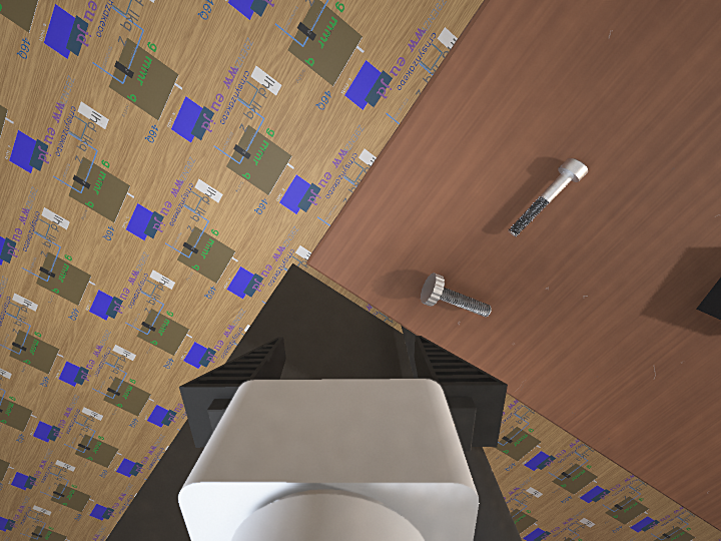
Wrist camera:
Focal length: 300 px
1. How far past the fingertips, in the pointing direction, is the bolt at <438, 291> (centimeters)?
Around 6.6 cm forward.
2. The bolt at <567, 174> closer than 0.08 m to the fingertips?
No.
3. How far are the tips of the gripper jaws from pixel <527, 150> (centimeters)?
roughly 17.3 cm
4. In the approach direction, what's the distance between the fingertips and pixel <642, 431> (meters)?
Roughly 0.092 m.
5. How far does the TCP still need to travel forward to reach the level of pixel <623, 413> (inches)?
I'd say 3.6 in.
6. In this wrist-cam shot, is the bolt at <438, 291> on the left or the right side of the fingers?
Going by the photo, right.
